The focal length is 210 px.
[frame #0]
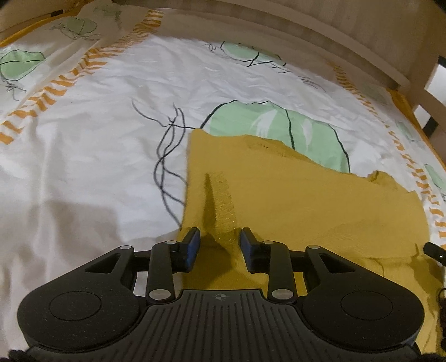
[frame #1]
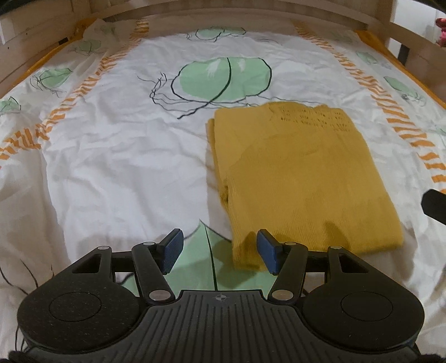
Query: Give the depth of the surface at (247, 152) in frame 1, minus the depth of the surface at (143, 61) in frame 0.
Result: -144 millimeters
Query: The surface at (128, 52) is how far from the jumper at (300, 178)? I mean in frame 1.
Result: 758 millimeters
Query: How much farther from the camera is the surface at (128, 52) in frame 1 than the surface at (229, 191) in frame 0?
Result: 413 millimeters
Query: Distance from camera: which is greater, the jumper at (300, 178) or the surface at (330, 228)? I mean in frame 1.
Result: The jumper at (300, 178)
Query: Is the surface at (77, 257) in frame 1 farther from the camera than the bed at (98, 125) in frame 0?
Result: No
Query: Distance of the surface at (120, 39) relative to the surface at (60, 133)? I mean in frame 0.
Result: 496 millimeters
